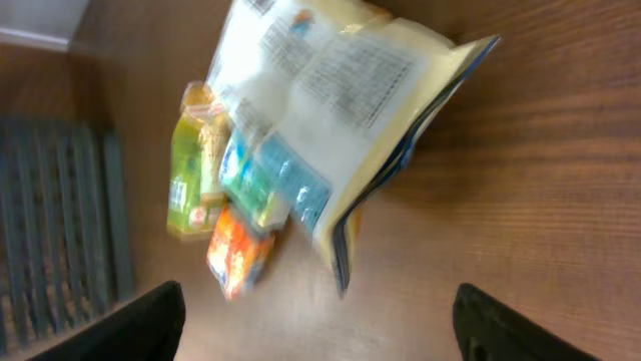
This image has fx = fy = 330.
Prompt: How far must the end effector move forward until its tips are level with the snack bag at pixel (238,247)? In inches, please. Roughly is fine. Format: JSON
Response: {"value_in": 6}

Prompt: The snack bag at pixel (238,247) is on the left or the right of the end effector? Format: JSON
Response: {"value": "left"}

